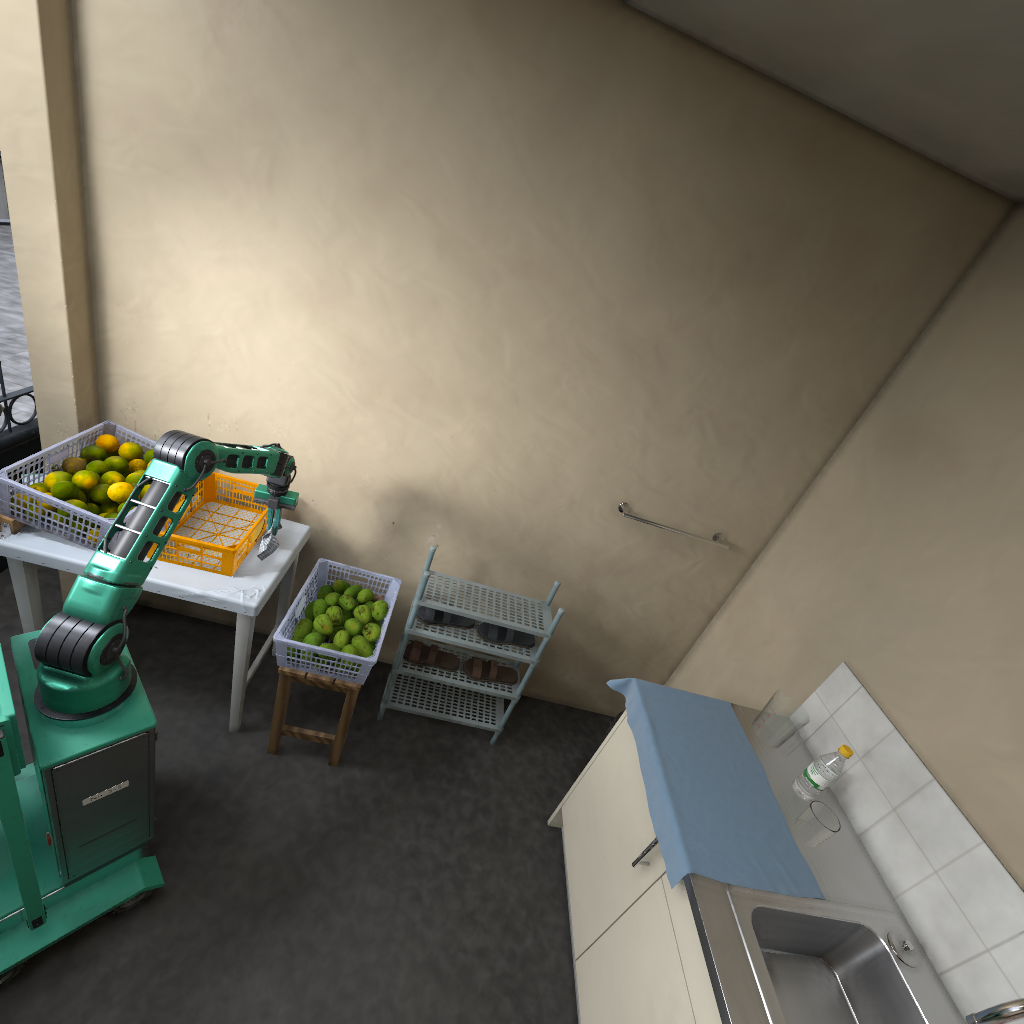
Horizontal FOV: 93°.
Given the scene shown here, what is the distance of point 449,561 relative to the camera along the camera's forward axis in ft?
7.102

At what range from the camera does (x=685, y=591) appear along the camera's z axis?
2254mm

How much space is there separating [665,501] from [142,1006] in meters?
2.233

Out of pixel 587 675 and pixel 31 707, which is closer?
pixel 31 707

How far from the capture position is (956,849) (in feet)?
3.853

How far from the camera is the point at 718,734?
1554 mm

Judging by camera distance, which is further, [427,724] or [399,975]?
[427,724]

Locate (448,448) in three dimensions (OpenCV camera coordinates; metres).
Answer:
(-0.248, -0.248, 1.896)

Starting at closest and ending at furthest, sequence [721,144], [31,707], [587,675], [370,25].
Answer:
[31,707], [370,25], [721,144], [587,675]

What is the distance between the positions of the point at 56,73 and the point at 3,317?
420.7 cm

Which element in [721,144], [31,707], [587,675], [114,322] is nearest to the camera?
[31,707]

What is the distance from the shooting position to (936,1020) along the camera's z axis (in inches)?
41.44

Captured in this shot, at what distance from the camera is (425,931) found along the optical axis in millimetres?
1622

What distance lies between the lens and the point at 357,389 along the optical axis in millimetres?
1780

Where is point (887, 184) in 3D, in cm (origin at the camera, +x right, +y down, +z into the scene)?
(114.0, -99.4, 147.4)

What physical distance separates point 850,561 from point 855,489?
0.891 feet

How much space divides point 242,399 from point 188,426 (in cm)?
25.6

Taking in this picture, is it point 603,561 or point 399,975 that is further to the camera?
point 603,561

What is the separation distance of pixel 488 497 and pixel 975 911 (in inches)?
69.11

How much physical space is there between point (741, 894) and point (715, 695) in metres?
1.089

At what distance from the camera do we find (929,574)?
142.8 centimetres

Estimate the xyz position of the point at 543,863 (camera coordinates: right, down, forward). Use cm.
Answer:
(12.5, 139.5, 192.7)

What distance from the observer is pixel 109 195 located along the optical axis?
1.482m
